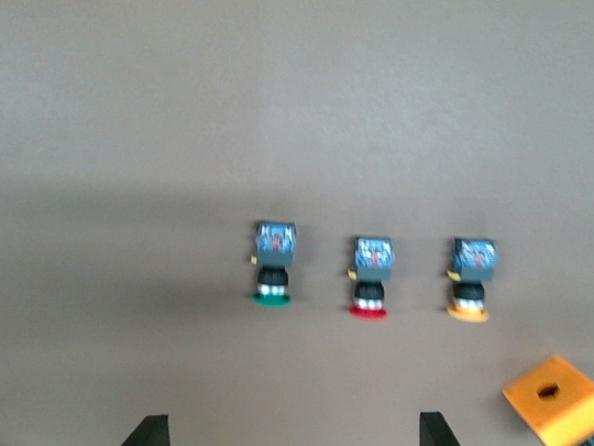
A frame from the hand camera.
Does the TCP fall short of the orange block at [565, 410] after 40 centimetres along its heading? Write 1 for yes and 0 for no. 0
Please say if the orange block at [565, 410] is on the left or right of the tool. Right.
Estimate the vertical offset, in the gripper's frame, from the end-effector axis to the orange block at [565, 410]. Down 10.1 centimetres.
